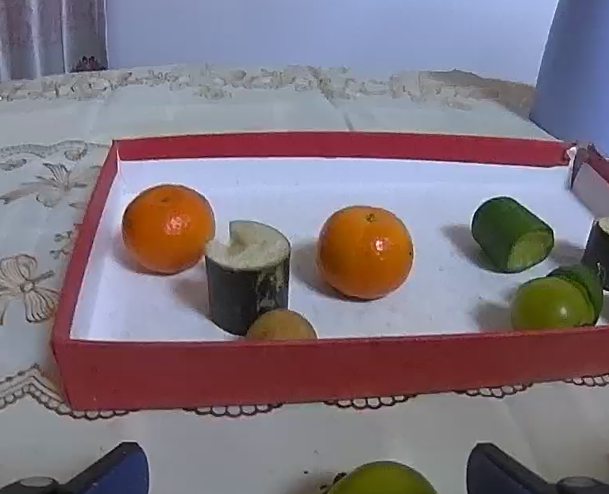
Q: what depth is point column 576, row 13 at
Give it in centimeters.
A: 48.2 cm
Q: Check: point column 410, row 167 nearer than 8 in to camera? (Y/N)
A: N
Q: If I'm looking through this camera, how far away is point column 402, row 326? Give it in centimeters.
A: 25.2 cm
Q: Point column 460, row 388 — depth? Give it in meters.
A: 0.218 m
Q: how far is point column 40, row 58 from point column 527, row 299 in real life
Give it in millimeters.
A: 1206 mm
